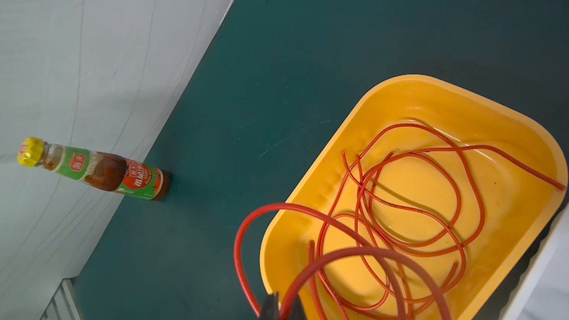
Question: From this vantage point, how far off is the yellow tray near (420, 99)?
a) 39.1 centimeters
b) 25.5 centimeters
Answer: b

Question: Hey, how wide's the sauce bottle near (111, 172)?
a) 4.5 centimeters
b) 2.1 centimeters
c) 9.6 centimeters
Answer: a

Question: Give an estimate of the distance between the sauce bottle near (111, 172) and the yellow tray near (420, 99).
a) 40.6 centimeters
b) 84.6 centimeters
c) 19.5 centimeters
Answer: a

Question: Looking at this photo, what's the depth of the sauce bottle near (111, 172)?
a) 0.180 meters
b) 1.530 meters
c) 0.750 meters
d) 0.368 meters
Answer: d

